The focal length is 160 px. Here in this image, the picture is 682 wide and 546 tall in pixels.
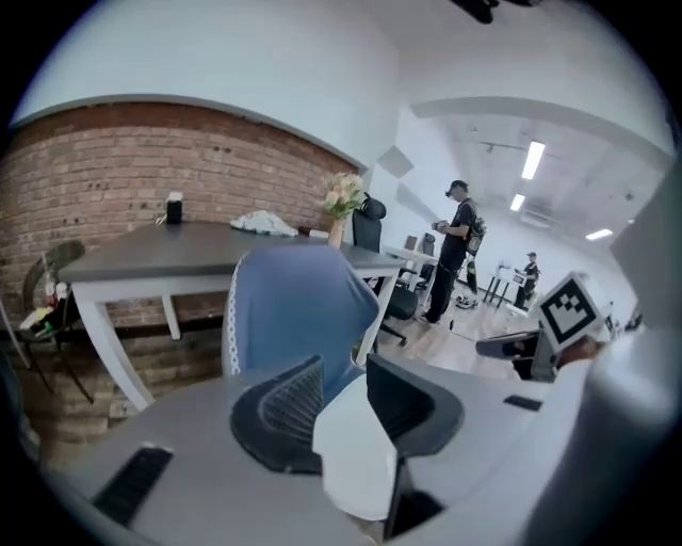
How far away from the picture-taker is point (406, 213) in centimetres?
213.9

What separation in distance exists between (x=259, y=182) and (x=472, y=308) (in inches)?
151.92

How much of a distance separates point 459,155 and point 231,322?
446.0 centimetres

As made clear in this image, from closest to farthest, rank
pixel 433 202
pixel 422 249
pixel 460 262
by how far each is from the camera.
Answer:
pixel 460 262
pixel 433 202
pixel 422 249

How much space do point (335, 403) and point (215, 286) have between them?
1.416ft

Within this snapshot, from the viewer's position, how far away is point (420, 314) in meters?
2.045

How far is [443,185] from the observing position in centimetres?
241.1

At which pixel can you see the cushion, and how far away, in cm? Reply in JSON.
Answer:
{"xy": [301, 304], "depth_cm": 28.3}

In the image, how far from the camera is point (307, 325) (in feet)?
0.976

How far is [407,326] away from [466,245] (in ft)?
3.607

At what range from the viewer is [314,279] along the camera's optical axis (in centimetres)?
31.9

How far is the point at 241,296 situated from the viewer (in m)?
0.182

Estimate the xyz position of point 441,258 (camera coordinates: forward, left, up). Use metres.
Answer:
(1.697, -1.143, 0.188)

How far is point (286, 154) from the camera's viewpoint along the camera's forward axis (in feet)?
3.003

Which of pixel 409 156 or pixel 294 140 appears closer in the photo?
pixel 294 140

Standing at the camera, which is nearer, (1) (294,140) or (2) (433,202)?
(1) (294,140)

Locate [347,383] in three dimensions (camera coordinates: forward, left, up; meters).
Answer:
(0.450, -0.013, -0.345)

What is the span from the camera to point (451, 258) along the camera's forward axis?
1.595 metres
